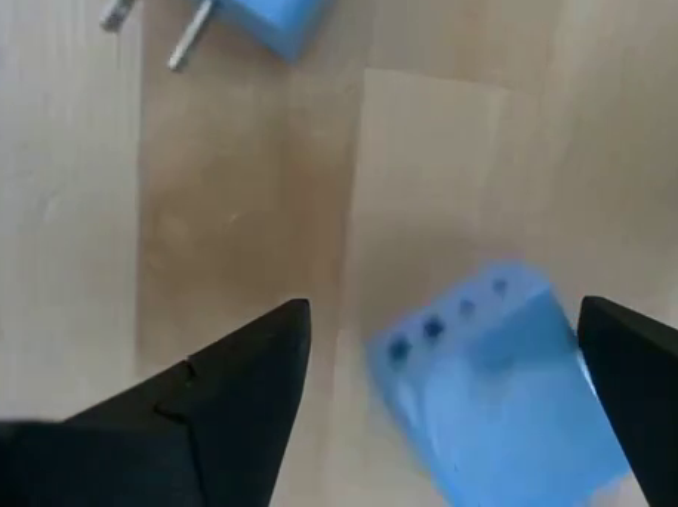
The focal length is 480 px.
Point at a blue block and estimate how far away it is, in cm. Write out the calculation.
Position in the image: (477, 373)
Opposite edges: (416, 453), (579, 359)
Apparent span = √((579 - 416)² + (453 - 359)²) = 188 px
True span ≈ 4.2 cm
Distance from the camera = focal length × true span / apparent span = 480 × 4.2 / 188 = 10.7 cm
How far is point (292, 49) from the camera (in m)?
0.100
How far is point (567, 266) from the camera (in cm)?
13.2
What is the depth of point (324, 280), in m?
0.119
